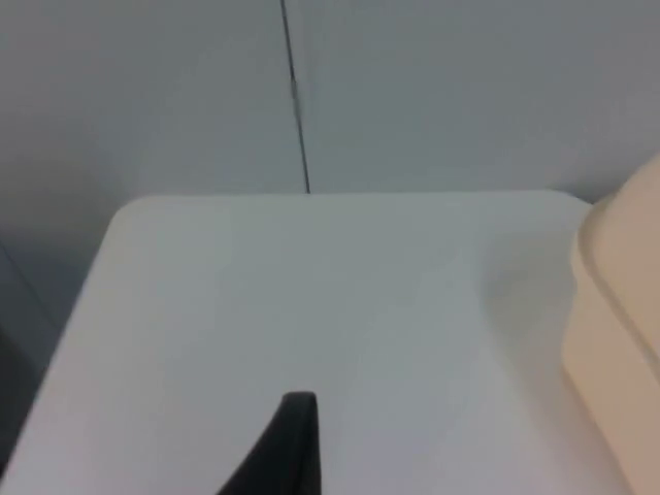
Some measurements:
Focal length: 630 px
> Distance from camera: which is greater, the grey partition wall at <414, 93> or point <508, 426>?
The grey partition wall at <414, 93> is further.
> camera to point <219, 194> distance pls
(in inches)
Its depth is about 27.9 inches.
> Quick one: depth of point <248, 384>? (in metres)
Somewhere near 0.536 metres.
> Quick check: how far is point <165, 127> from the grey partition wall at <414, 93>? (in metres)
approx 0.250 metres
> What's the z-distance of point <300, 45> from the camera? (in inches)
I'd estimate 22.3 inches.
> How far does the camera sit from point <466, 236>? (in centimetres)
Estimated at 64.0 centimetres.
